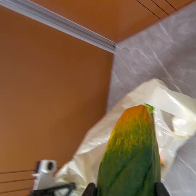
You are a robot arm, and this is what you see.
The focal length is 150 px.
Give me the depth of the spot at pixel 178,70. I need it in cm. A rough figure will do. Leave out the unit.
42
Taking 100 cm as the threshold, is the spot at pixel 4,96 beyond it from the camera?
No.
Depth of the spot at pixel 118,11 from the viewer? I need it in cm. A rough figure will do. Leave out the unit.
59
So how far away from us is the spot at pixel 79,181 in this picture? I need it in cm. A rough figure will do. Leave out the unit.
37
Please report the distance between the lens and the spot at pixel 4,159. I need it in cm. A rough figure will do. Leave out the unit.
66
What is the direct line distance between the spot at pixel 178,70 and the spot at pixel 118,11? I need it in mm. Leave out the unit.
334
